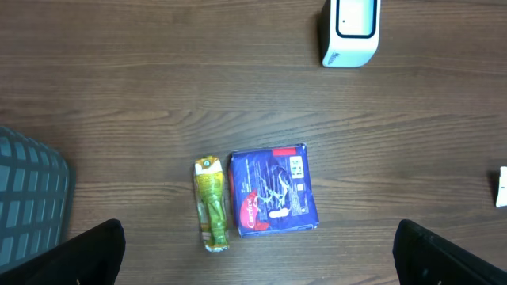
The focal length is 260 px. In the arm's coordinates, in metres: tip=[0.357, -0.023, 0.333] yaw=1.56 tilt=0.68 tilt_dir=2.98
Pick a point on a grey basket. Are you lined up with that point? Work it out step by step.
Grey basket: pixel (37, 177)
Spot straight below the gripper: (229, 206)
Gap right in the picture ≈ -0.237 m
Gap up in the picture ≈ 0.036 m
Picture right, in the arm's axes = (cos(yaw), sin(yaw)) = (cos(1.56), sin(1.56)) = (0.011, 1.000)
Picture up, in the arm's axes = (-sin(yaw), cos(yaw)) = (-1.000, 0.011)
Move = gap right × picture right + gap up × picture up = -0.237 × (0.011, 1.000) + 0.036 × (-1.000, 0.011) = (-0.039, -0.237) m
New position = tip + move = (0.357, -0.023) + (-0.039, -0.237) = (0.318, -0.260) m
Length of the move = √((-0.039)² + (-0.237)²) = 0.240 m
Lined up (within 0.02 m)? 0.240 ≥ 0.02, so no
